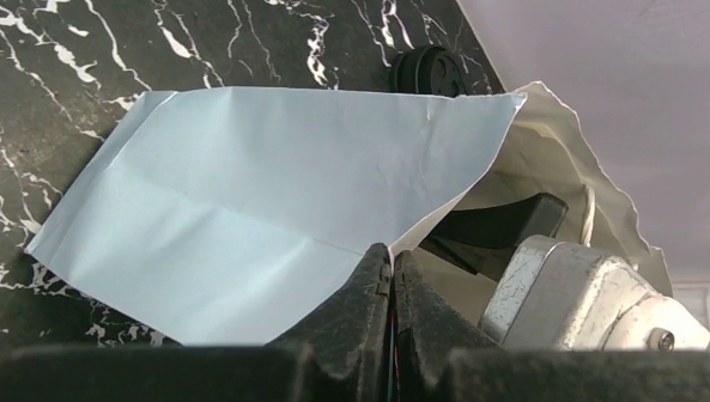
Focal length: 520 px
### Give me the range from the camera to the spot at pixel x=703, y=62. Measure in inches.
21.2 in.

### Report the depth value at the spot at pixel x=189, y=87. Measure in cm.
39.6 cm.

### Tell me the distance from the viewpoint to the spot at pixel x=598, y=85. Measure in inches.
24.7 in.

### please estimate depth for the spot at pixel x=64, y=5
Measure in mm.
349 mm.

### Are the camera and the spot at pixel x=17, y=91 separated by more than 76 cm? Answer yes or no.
No.

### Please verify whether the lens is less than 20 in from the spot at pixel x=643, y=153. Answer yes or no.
No.

